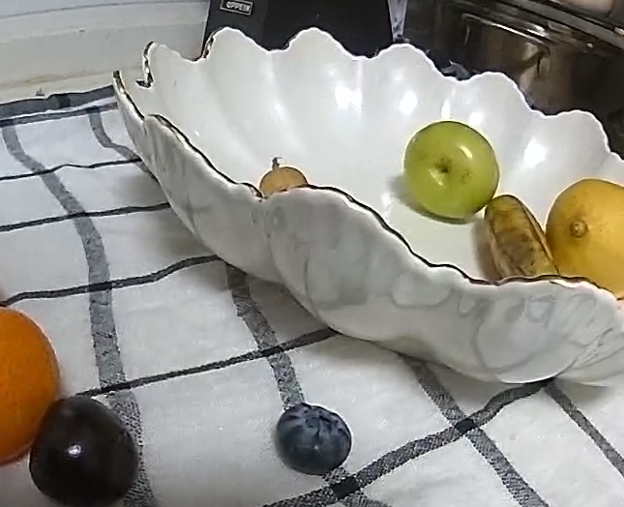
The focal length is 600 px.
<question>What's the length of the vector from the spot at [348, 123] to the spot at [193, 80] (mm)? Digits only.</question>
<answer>103</answer>
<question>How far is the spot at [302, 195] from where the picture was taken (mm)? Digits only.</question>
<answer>145</answer>
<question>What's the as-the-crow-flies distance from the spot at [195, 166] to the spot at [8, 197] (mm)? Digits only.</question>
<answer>156</answer>
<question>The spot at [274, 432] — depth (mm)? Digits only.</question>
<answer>169</answer>
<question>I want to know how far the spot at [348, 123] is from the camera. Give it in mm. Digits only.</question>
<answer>358</answer>
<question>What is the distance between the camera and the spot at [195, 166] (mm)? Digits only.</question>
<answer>169</answer>
